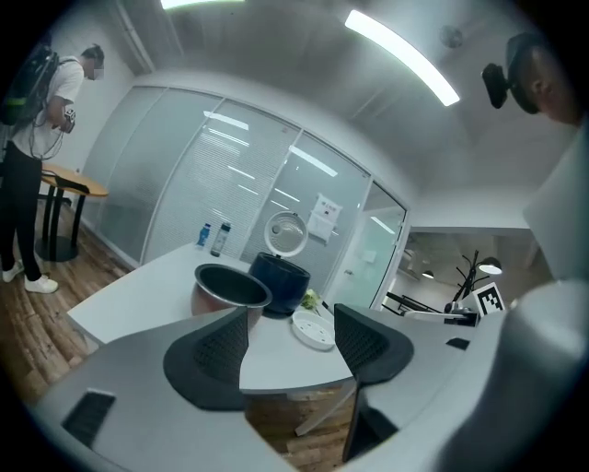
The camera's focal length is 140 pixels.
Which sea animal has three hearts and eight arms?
An octopus
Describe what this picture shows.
A fisheye view from a gripper shows its two dark fingers in front of a white table with cookware in an office-like room with frosted glass walls, with one person standing at the left and another close by at the right.
Give the depth of pixel 189,258 relative to the camera.
67 centimetres
Is the distance from the camera to pixel 414,193 greater than the distance to the pot located at 230,287?
yes
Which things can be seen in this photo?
There are two people, a white table with a dark pot, a dark blue cooker with its lid up, two bottles and a white plate-like dish, plus a small round table, glass partitions and ceiling lights.
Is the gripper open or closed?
It is open.
